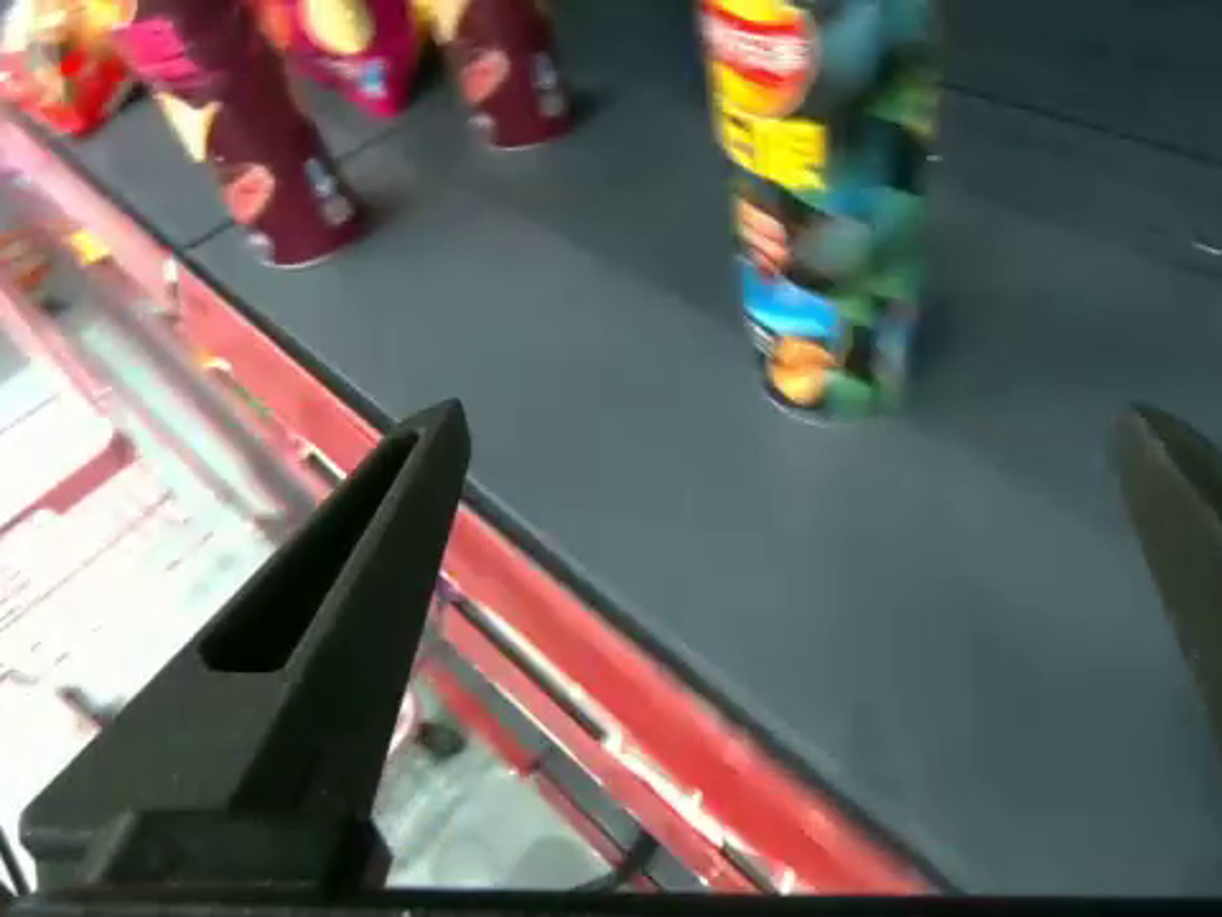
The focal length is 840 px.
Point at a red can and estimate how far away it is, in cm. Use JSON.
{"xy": [194, 47], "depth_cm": 37.7}
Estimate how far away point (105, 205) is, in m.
0.553
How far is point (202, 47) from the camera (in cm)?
37.9
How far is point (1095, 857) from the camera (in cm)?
24.0
